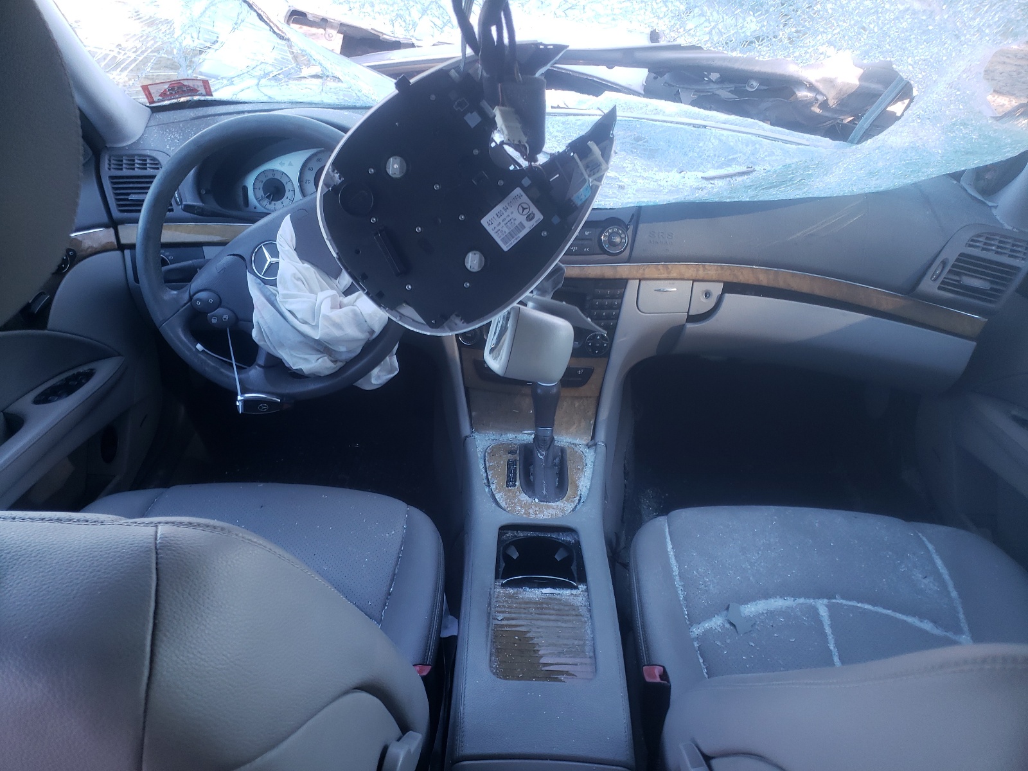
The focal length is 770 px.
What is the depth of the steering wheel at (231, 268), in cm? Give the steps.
Edge pixels: (218, 123), (303, 399)
Real size: about 40.6 cm
Size in the image = sqrt((303 - 218)^2 + (399 - 123)^2) = 289 px
Distance = focal length * real size / size in the image = 770 * 40.6 / 289 = 108.2 cm
